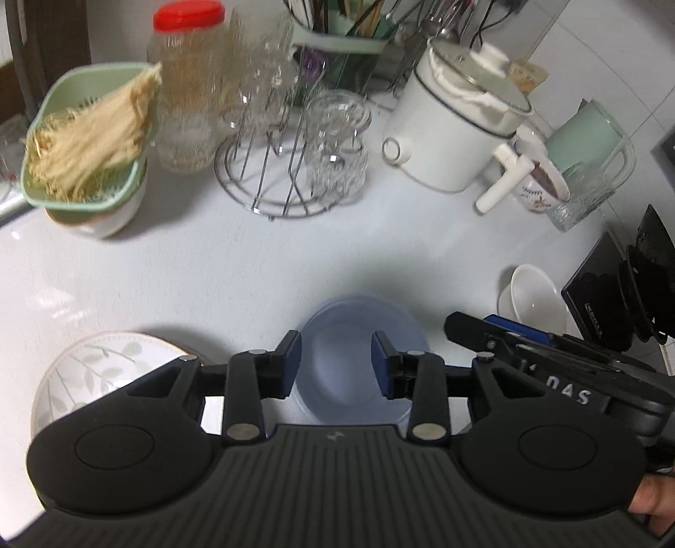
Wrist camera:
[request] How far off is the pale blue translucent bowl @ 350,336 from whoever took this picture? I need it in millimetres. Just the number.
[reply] 297
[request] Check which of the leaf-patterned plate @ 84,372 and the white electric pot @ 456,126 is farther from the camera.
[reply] white electric pot
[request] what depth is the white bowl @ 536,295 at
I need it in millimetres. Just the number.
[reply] 384
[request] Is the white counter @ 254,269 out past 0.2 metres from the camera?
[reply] Yes
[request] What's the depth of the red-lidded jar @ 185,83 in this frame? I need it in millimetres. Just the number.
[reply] 251
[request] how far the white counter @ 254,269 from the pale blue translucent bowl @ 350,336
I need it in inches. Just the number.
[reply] 4.5
